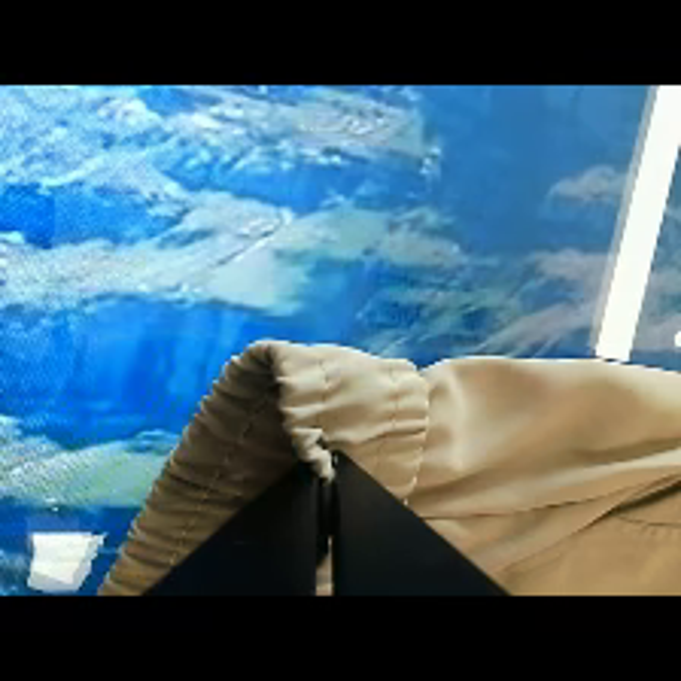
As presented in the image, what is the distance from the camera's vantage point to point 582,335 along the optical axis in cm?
23.9

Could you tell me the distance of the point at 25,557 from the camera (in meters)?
0.18

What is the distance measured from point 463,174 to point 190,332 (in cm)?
9.0

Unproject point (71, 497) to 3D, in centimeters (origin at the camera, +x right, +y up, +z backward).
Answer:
(-6.2, -3.7, -18.4)

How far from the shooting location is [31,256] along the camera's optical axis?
16.8 cm

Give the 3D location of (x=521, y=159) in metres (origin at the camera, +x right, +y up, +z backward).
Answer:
(0.060, 0.057, -0.216)

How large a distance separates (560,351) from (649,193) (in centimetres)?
5.9

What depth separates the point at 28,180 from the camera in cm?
16.5

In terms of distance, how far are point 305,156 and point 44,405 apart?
9.1cm

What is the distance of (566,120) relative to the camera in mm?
220

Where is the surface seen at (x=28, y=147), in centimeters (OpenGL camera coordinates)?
(-6.5, 4.6, -16.4)

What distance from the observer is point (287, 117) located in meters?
0.19

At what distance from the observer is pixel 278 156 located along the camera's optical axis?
0.19 meters

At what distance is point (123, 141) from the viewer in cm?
17.1

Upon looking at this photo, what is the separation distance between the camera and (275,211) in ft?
0.62

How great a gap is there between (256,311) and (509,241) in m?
0.08

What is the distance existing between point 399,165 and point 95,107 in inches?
3.19
